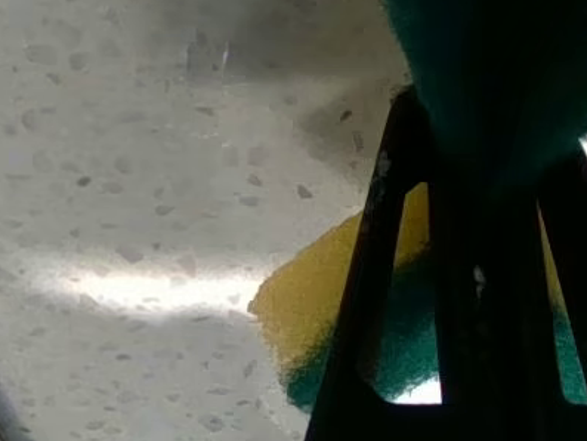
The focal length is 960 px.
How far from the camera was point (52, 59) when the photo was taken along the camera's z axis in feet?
0.489

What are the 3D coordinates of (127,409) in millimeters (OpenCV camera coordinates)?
(-33, 38, 206)

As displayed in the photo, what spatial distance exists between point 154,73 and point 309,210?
37 mm

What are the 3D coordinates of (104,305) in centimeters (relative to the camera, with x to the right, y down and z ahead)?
(-3.4, 1.5, 18.5)

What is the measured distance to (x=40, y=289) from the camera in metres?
0.183

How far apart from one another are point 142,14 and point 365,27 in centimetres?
3.3

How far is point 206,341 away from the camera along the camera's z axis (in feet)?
0.630

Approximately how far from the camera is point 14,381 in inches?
7.87

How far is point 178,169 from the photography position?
0.534 ft

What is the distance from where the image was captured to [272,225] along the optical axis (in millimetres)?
171

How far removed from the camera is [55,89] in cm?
15.2

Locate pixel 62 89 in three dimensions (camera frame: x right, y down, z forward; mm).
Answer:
(-35, -21, 152)

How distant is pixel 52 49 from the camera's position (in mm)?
148

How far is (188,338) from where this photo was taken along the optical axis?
0.628ft
